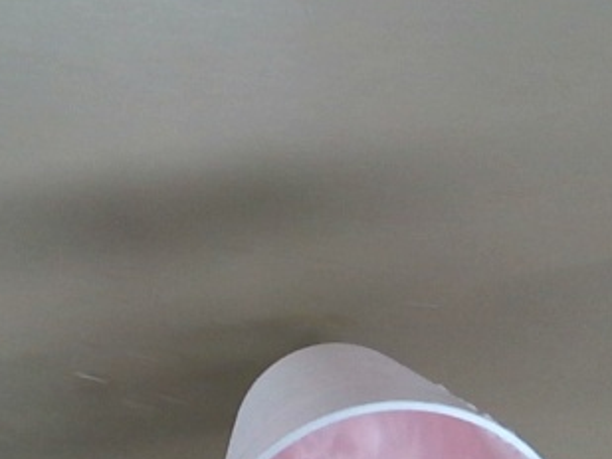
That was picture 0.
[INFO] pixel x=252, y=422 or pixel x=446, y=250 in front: pixel x=252, y=422
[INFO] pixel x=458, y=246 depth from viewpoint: 12 inches
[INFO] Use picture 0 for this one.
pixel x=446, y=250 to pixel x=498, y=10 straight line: 3 inches
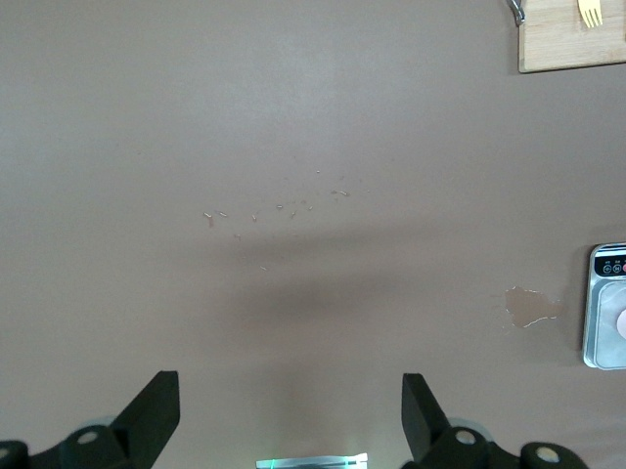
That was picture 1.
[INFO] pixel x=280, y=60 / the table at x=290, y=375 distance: 19 inches
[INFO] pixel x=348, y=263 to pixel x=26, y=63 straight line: 21 inches
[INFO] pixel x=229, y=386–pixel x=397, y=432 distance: 12 inches
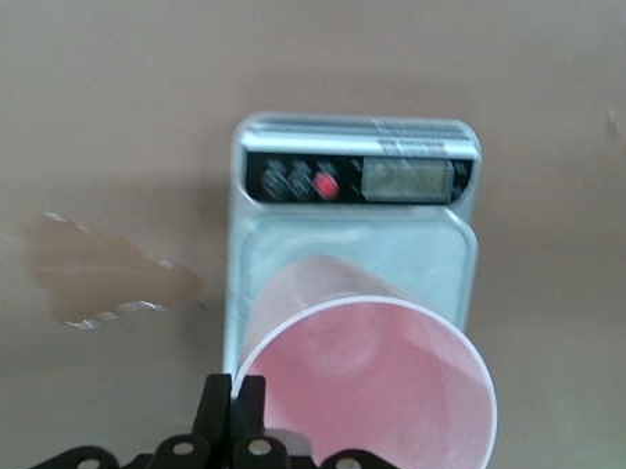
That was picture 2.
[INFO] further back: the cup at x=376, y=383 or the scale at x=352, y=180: the scale
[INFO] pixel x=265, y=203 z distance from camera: 12 inches
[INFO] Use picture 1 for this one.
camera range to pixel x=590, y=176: 22 inches
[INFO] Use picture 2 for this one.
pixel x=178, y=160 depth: 12 inches
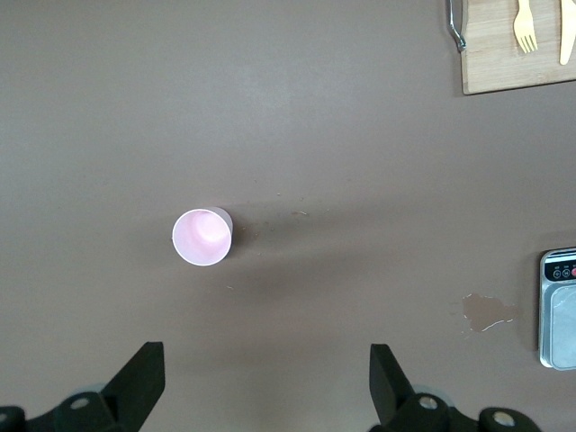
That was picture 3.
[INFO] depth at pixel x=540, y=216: 21 inches
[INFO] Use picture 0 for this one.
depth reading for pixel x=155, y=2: 10 inches
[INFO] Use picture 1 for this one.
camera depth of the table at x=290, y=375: 25 inches
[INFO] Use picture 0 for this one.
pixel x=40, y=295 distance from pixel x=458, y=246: 6 inches
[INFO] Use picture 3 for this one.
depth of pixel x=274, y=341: 23 inches
